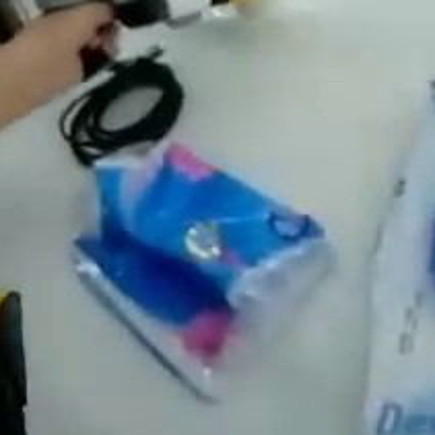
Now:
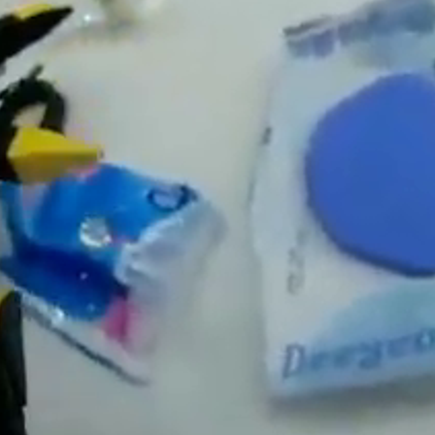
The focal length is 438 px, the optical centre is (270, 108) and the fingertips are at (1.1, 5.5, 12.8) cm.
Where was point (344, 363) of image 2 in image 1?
out of view
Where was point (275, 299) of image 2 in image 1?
[383, 355]
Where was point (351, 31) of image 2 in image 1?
out of view
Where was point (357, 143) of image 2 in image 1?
out of view
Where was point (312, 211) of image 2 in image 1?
[434, 274]
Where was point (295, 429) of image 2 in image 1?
out of view
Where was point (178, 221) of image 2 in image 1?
[298, 253]
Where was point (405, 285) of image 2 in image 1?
out of view
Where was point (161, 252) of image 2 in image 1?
[274, 281]
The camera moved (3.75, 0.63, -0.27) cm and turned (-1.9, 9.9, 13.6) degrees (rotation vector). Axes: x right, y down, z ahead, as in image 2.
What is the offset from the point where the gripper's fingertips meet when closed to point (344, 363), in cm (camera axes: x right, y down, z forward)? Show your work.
Same point in image 1: out of view, so can't triangulate
Estimated depth ~ 12.9 cm
Right of the camera ~ 2.5 cm
Down from the camera ~ 8.7 cm
From the fingertips = (right, down, depth) - fingertips = (2.5, 8.7, 12.9) - (1.1, 5.5, 12.8) = (1.4, 3.2, 0.1) cm
Would closing now pinch that exact spot? no
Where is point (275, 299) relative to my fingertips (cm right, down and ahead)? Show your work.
Same point in image 1: (383, 355)
Lens distortion: too large to triangulate
Estimated depth ~ 16.0 cm
Right of the camera ~ 0.2 cm
Down from the camera ~ 7.5 cm
From the fingertips = (right, down, depth) - fingertips = (0.2, 7.5, 16.0) - (1.1, 5.5, 12.8) = (-0.9, 2.0, 3.2) cm
Would closing now pinch that exact spot? no
